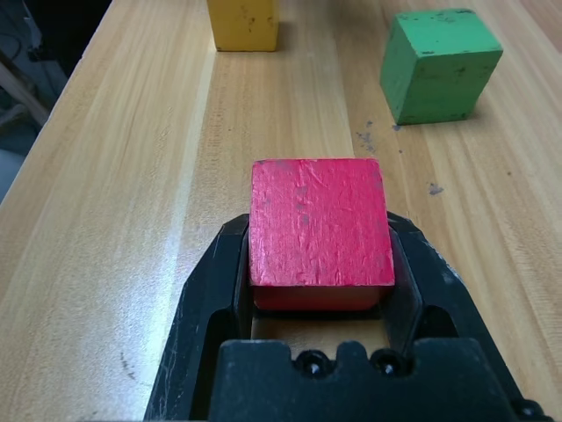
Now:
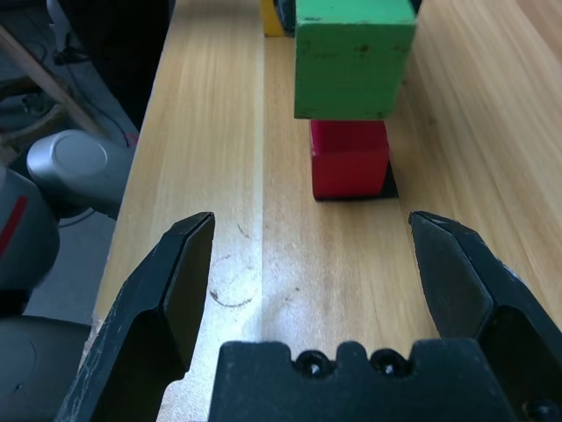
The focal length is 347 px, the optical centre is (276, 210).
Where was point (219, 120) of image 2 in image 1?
[128, 165]
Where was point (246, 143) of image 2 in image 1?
[159, 206]
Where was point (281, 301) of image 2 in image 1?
out of view
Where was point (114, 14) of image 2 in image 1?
[83, 12]
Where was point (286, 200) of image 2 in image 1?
hidden
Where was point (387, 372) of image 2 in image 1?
on the gripper
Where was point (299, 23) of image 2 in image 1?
moved
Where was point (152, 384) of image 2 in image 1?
on the gripper
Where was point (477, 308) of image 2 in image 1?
on the gripper
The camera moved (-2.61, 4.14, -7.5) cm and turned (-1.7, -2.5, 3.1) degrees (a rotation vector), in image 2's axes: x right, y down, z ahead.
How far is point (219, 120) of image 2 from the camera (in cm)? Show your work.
In image 1: (128, 165)
Lens distortion: small
With the camera's turn undone = (128, 165) rotated by (1.7, 2.5, -3.1) degrees = (143, 163)
Parallax in x = 143 - 219 = -76 px
Pixels from centre = 143 - 276 = -133 px
Depth = (focal length * move right - pixels from centre * move ahead) / parallax = (347 * (-2.61) - (-133) * (-7.5)) / (-76) = (-905.67 - 997.5) / (-76) = -1903.17 / (-76) = 25.0 cm
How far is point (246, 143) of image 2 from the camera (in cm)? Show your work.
In image 1: (159, 206)
Lens distortion: small
With the camera's turn undone = (159, 206) rotated by (1.7, 2.5, -3.1) degrees = (175, 202)
Parallax in x = 175 - 246 = -71 px
Pixels from centre = 175 - 276 = -101 px
Depth = (focal length * move right - pixels from centre * move ahead) / parallax = (347 * (-2.61) - (-101) * (-7.5)) / (-71) = (-905.67 - 757.5) / (-71) = -1663.17 / (-71) = 23.4 cm
